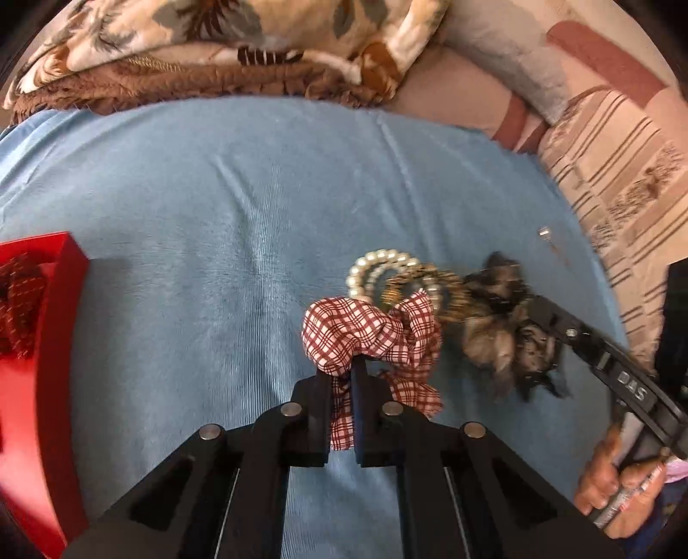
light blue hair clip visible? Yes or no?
No.
If I'm looking through this camera, how far away is the red-and-white checked scrunchie? In mm, please. Number only.
110
How far is the spot at pixel (245, 253) from where the picture was taken? In mm, please. Number only.
173
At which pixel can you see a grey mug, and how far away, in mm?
Grey mug not found.
How far is the spot at pixel (204, 253) from where the picture was taken? In mm, please. Number only.
164
